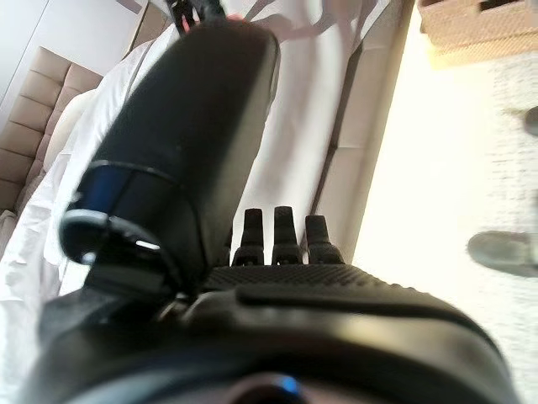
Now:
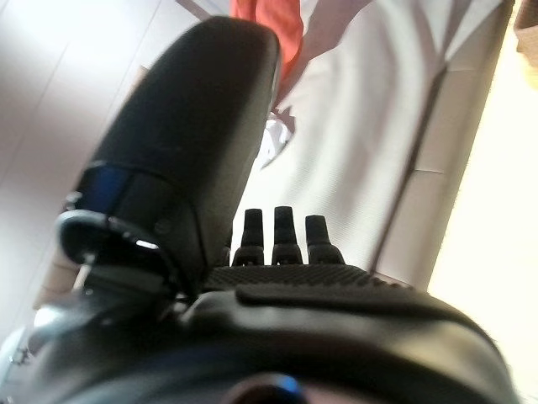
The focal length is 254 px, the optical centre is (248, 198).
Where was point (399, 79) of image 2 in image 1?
[319, 56]
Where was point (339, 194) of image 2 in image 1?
[269, 173]
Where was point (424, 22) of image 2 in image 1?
out of view
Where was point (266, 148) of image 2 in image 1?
hidden
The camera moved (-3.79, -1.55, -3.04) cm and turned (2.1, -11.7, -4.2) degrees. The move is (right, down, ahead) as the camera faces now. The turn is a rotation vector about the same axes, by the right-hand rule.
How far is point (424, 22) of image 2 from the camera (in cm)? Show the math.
In image 1: out of view, so can't triangulate
Estimated depth ≈ 54.6 cm
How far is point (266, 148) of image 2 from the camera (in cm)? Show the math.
In image 1: hidden, so can't triangulate
Estimated depth ≈ 57.0 cm
